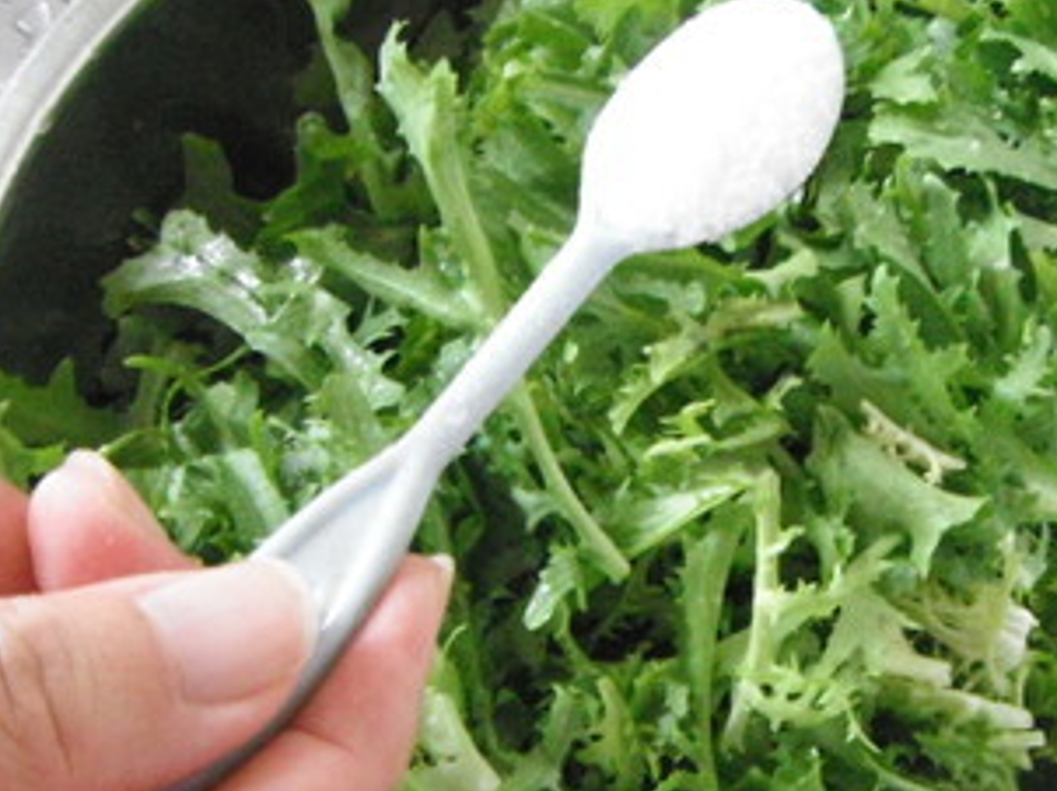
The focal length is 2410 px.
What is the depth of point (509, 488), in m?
0.323
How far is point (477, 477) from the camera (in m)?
0.326
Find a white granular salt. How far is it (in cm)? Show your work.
Position in the image: (715, 124)
Endpoints: (603, 229), (827, 22)
Size in the image = √((827 − 603)² + (229 − 22)²) = 305 px
True size ≈ 4.0 cm
Distance from the camera = focal length × true size / size in the image = 2410 × 4.0 / 305 = 31.6 cm
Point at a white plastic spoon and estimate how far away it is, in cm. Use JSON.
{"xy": [631, 204], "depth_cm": 30.7}
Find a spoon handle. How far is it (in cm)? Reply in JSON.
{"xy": [407, 481], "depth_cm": 28.7}
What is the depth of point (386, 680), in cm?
27.6
